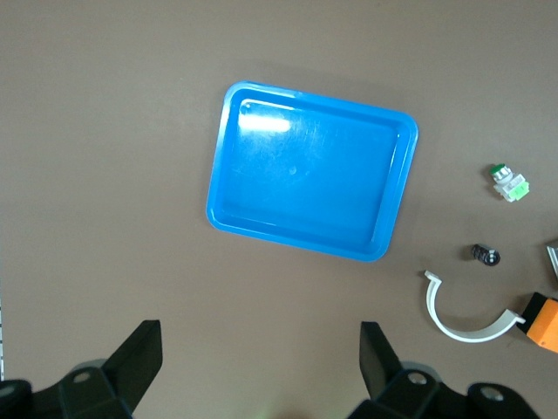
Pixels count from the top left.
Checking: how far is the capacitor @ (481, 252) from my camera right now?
From where the picture was taken, the capacitor @ (481, 252) is about 58.5 cm away.
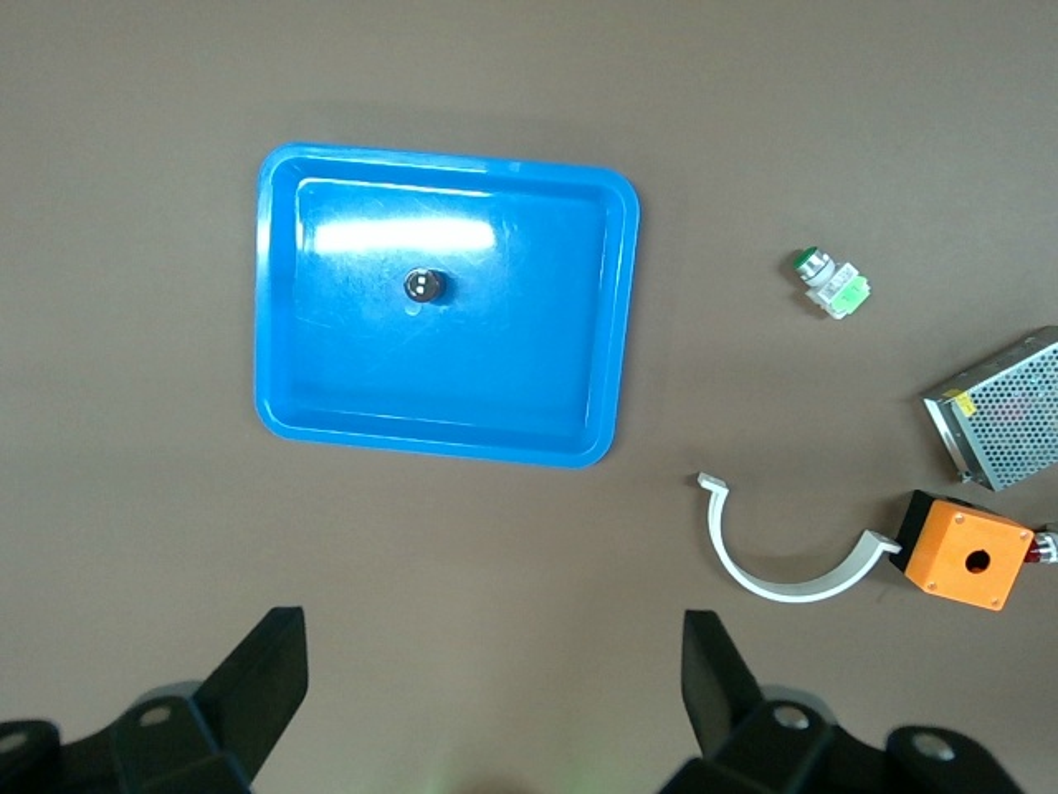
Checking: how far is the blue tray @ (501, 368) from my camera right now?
From where the picture was taken, the blue tray @ (501, 368) is about 60.3 cm away.
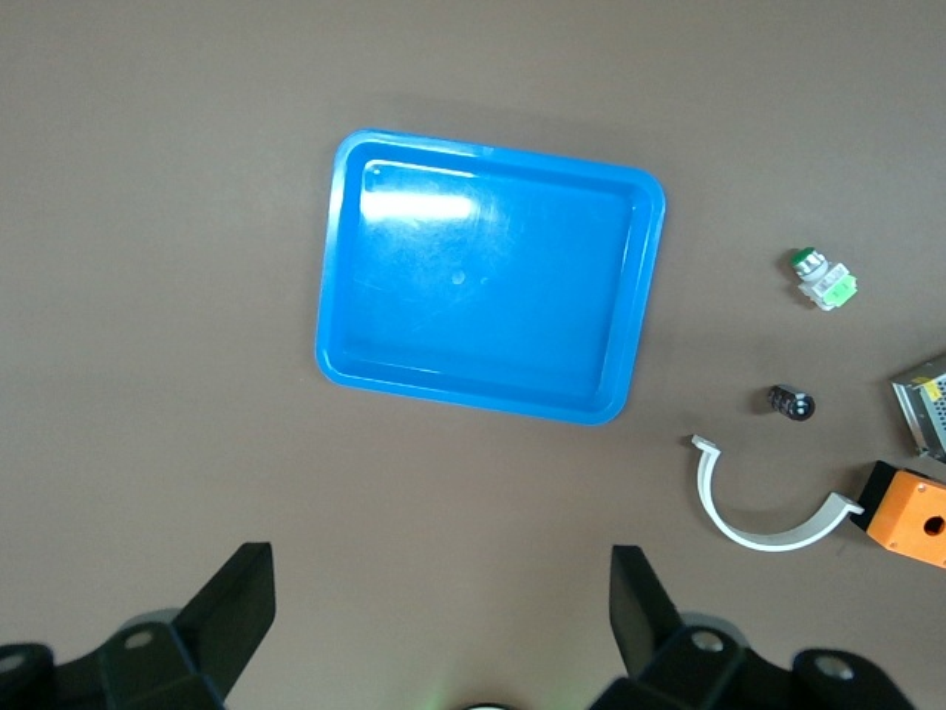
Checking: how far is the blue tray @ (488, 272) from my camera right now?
From where the picture was taken, the blue tray @ (488, 272) is about 61.1 cm away.
